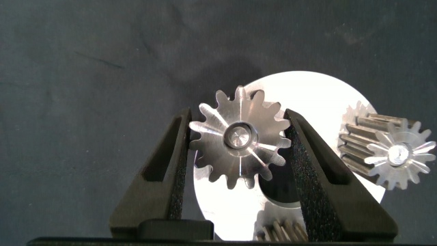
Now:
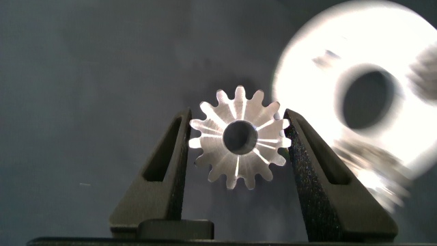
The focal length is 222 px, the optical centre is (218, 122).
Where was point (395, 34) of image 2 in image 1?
[326, 100]
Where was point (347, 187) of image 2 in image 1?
on the gripper
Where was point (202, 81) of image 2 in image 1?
[123, 171]
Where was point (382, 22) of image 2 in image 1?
[310, 88]
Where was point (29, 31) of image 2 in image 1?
out of view
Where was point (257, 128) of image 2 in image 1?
moved
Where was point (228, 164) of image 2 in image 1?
moved
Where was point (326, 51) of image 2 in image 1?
hidden
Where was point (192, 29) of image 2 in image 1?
[104, 118]
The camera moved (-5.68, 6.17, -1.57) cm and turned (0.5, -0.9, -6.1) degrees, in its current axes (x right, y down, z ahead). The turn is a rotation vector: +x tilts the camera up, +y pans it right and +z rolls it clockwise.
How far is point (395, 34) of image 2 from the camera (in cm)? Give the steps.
Match in image 1: (326, 100)
Lens distortion: small
With the camera's turn undone = (326, 100) rotated by (-0.5, 0.9, 6.1) degrees = (332, 114)
Disparity in y = 114 - 34 = 80 px
Pixels from centre = 114 - 122 = -8 px
Depth = (focal length × move down - pixels from centre × move ahead) / disparity = (222 × 6.17 - (-8) × (-1.57)) / 80 = (1369.74 - 12.56) / 80 = 1357.18 / 80 = 17.0 cm
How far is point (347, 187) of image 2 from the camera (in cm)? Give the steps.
Match in image 1: it moves with the camera, so can't triangulate
Depth by eye ≈ 7.6 cm
